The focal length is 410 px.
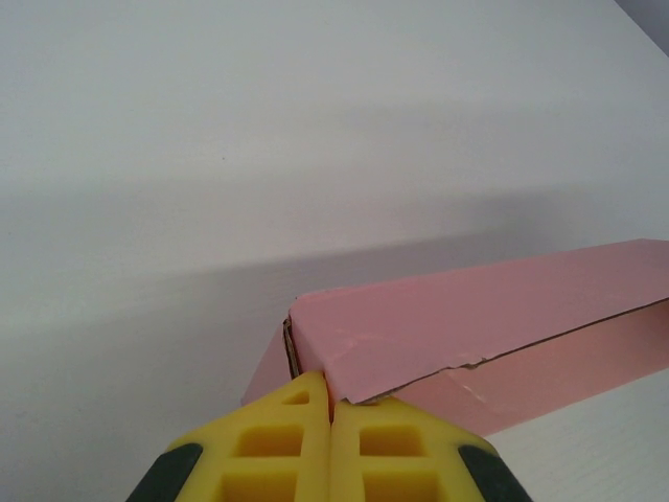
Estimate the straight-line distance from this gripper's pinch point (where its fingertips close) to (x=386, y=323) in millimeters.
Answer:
22

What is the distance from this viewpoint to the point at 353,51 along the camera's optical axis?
306 mm

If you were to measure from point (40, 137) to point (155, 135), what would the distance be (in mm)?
54

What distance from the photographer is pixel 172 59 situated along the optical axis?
25.3 centimetres

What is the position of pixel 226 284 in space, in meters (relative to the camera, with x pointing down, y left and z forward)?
(0.016, 0.051, 0.198)

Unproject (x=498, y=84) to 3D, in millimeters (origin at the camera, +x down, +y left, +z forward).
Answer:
(-139, -139, 340)

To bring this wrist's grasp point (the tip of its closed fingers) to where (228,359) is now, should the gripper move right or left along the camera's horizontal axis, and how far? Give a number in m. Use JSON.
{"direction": "left", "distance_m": 0.048}

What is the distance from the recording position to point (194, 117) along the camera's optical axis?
237 millimetres

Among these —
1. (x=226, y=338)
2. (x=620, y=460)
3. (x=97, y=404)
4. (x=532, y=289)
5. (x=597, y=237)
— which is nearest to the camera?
(x=532, y=289)

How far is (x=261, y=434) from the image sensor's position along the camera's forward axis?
0.234ft

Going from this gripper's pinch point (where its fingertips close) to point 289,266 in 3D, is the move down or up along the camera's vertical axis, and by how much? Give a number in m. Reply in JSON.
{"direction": "up", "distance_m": 0.027}

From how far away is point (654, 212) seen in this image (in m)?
0.321

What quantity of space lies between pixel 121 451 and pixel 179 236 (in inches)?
3.78

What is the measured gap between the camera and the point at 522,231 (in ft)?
0.885

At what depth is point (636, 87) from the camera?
40.6cm

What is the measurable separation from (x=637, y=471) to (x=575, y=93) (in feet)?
1.006

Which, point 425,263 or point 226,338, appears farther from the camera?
point 425,263

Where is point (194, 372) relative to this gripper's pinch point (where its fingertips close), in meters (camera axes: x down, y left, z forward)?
(0.018, 0.061, 0.083)

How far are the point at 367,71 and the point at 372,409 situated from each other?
27.6 cm

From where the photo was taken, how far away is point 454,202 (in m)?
0.265

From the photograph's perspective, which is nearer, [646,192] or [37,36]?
[37,36]

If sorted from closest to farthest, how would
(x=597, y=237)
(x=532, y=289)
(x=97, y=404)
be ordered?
(x=532, y=289)
(x=97, y=404)
(x=597, y=237)

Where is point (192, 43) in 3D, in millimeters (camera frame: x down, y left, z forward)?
(-135, 90, 264)

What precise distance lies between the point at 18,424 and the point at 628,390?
30.2cm

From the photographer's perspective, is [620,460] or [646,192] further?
[646,192]

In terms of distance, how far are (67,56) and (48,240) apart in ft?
0.388

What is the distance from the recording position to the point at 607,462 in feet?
0.696
